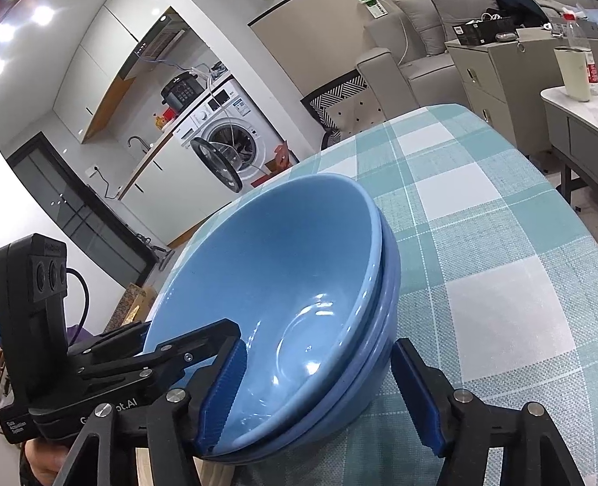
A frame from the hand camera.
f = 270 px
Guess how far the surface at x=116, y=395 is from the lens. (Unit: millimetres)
Roughly 84 mm
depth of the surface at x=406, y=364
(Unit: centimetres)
Roughly 8.6 cm
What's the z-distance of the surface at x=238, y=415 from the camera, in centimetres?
Roughly 13.9 cm
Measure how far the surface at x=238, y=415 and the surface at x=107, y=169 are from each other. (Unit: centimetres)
Roughly 307.2 cm
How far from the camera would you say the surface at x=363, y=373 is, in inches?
Roughly 3.2 in
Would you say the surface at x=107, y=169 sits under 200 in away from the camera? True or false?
True
